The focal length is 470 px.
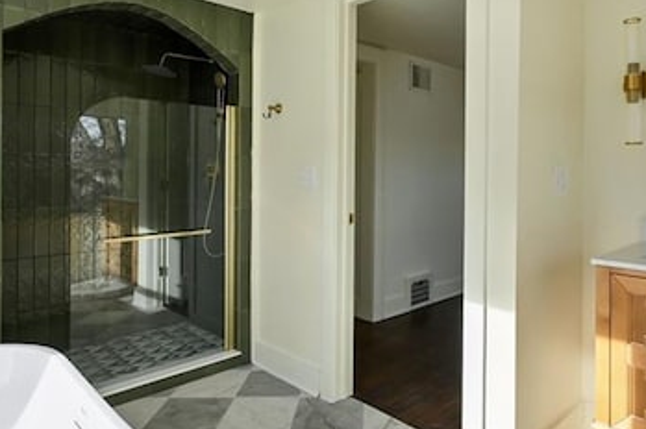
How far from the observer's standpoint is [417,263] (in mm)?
4124

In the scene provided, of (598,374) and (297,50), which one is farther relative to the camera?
(297,50)

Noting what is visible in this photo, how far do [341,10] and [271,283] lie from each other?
165cm

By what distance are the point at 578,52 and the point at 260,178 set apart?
1934mm

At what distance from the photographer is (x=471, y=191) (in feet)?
6.05

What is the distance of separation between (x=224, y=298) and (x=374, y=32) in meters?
2.07

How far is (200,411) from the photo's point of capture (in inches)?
101

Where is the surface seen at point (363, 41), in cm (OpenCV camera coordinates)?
(33, -134, 353)

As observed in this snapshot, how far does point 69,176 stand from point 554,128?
9.02ft

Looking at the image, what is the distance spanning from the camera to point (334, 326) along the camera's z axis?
101 inches

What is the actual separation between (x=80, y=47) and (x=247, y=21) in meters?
1.10

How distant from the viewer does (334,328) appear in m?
2.57

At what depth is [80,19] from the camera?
10.3 feet

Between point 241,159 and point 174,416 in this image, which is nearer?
point 174,416

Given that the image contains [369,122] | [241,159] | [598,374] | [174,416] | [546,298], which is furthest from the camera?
[369,122]

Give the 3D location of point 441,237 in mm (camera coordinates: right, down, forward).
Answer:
(1124, 202, 4313)

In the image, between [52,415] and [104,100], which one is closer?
[52,415]

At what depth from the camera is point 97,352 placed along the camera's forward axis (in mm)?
3044

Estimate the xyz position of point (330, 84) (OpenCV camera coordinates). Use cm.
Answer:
(5, -70, 246)

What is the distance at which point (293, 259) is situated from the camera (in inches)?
111

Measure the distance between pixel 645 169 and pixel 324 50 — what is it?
1.66 m

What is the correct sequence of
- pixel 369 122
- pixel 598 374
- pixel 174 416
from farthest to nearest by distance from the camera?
pixel 369 122 → pixel 174 416 → pixel 598 374

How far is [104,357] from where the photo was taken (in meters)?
3.01
